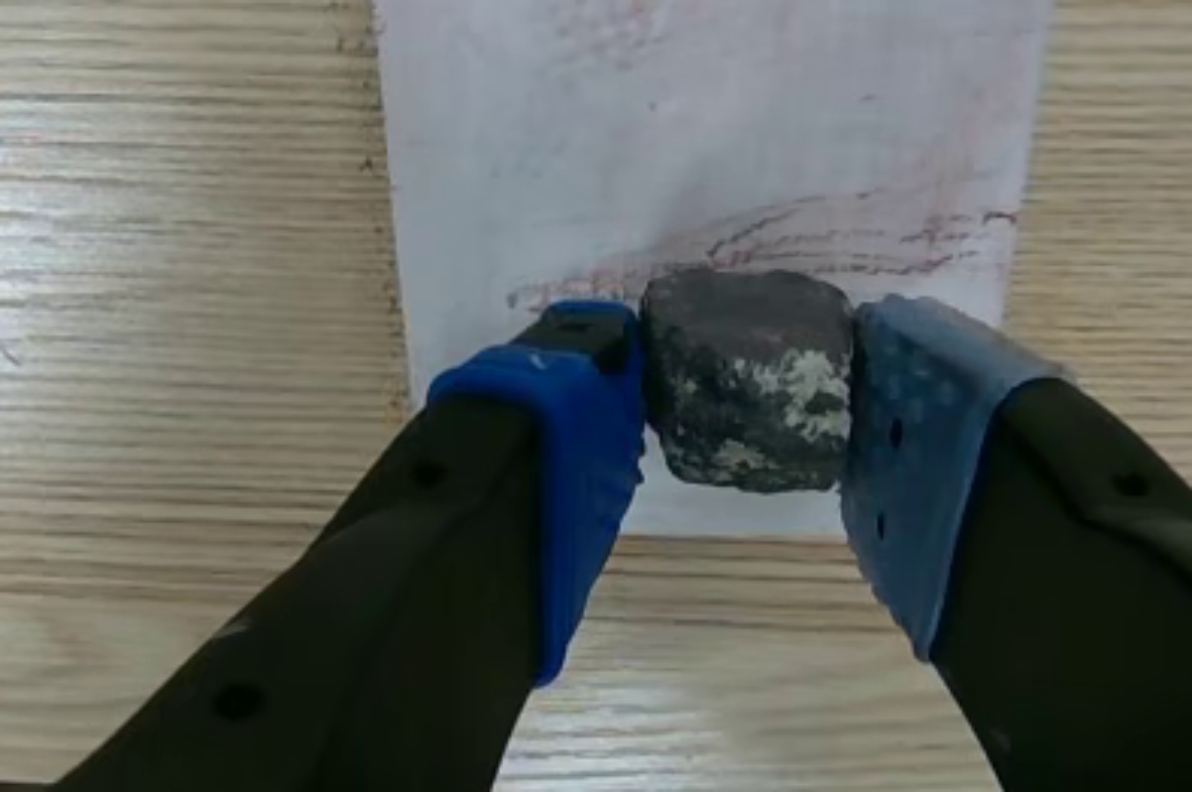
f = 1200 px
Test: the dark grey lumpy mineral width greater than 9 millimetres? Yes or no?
yes
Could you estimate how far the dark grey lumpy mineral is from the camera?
126 millimetres
